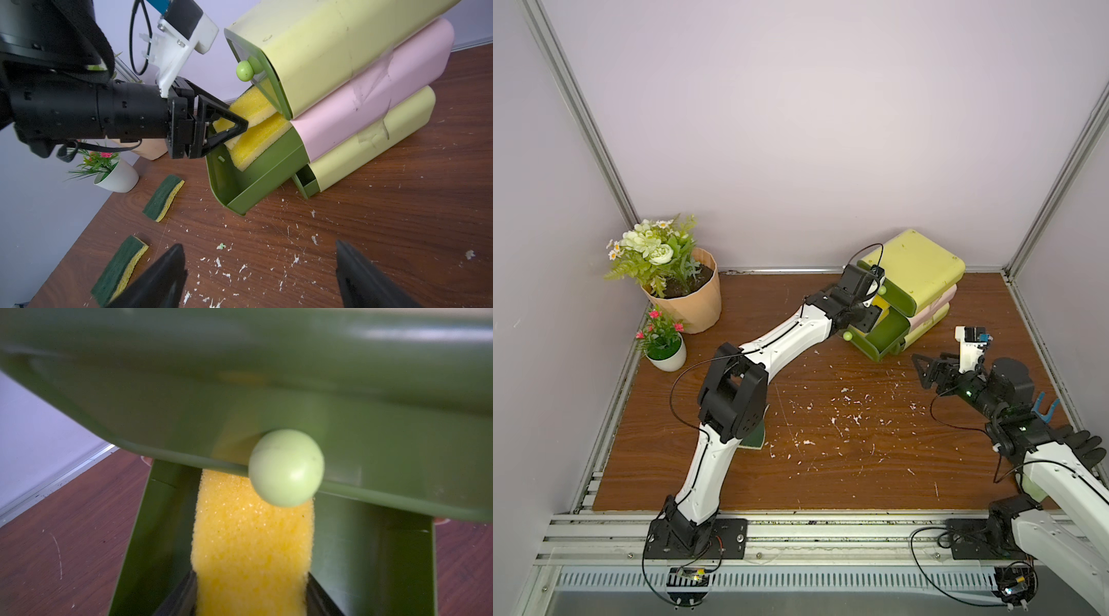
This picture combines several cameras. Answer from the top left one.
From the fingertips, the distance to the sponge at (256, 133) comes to 8 inches.
